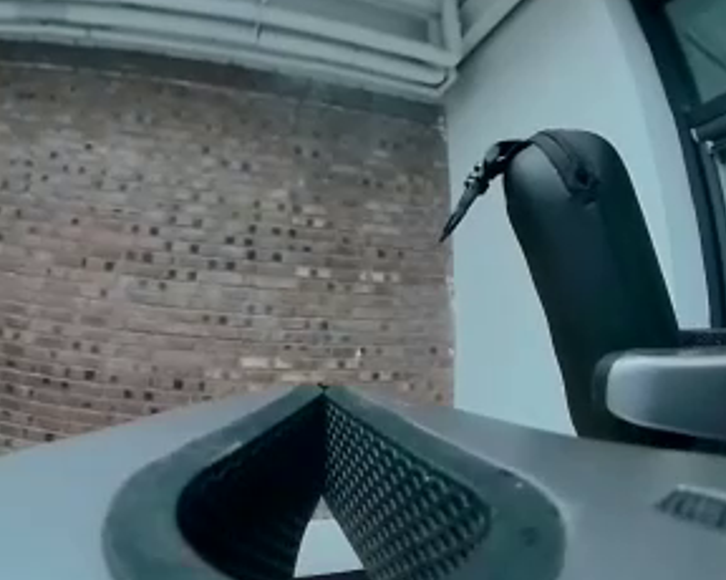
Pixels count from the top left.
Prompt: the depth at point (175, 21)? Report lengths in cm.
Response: 122.4

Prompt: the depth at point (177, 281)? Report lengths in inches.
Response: 59.4

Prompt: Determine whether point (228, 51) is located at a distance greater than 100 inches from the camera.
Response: nope

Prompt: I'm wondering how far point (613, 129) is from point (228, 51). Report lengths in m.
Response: 1.654

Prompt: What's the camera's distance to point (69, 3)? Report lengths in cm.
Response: 103.4

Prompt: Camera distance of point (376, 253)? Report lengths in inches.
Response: 73.1

